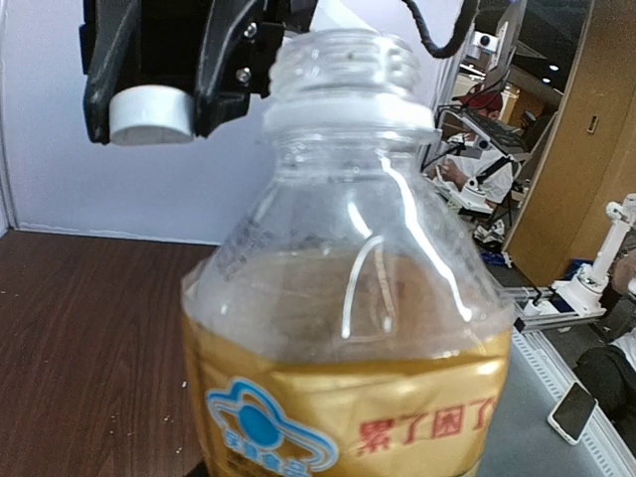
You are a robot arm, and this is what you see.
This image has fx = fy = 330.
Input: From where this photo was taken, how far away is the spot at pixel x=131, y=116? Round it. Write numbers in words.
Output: three inches
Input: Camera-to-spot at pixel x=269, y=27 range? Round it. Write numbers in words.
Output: five inches
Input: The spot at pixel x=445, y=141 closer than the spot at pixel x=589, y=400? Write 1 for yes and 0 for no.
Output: 0
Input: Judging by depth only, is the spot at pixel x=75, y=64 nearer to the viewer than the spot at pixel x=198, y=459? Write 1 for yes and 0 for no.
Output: 0
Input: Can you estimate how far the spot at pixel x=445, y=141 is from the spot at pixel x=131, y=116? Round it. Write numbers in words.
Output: thirty-one inches
